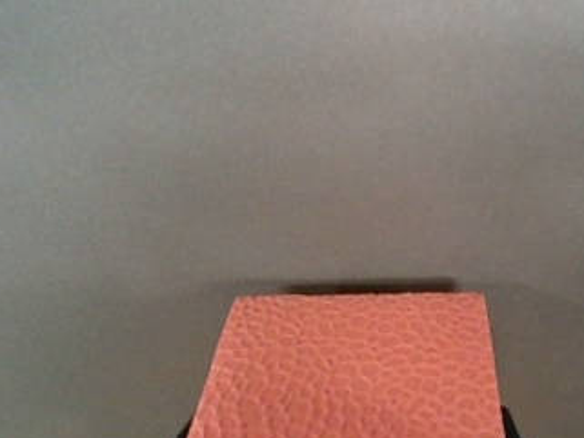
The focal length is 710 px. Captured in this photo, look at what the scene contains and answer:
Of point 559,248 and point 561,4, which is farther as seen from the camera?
point 559,248

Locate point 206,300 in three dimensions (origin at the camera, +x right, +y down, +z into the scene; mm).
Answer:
(-21, 21, 189)

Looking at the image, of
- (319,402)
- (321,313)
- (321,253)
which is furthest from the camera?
(321,253)

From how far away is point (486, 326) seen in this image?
0.149 meters

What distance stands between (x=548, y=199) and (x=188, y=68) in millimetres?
91

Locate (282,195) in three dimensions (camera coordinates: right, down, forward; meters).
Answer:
(-0.002, -0.006, 0.175)

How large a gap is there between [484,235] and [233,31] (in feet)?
0.252

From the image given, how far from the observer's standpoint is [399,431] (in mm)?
126

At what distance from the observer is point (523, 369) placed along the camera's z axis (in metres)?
0.182

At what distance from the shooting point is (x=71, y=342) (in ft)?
0.657

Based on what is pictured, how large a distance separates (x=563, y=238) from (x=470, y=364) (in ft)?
0.159

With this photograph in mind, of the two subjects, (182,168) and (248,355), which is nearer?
(248,355)

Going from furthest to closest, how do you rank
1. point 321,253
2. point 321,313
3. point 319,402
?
point 321,253 > point 321,313 > point 319,402

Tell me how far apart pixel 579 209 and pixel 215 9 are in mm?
98

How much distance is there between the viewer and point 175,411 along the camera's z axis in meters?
0.203

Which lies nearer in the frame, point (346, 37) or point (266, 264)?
point (346, 37)

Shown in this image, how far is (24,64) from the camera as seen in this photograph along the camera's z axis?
0.174 meters

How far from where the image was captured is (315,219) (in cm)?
17.6

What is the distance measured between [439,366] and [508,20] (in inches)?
3.04

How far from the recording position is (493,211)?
16.8 centimetres

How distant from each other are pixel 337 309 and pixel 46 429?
0.335 ft

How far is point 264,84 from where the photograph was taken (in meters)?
0.166

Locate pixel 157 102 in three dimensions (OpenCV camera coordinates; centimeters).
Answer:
(-3.1, -2.8, 17.2)
